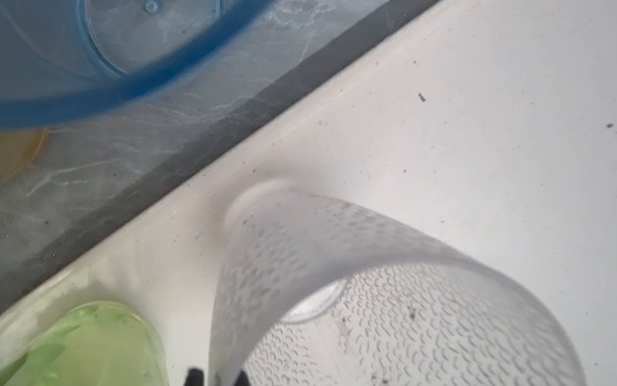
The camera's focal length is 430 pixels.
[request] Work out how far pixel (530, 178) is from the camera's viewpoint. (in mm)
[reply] Looks like 212 mm.
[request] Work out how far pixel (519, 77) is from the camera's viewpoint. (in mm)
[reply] Looks like 203 mm.
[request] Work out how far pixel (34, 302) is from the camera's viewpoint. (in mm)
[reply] Looks like 168 mm.
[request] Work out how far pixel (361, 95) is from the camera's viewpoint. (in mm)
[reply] Looks like 188 mm.
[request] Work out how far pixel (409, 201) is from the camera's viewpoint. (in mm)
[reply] Looks like 201 mm.
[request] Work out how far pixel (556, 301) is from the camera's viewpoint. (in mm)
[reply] Looks like 225 mm.
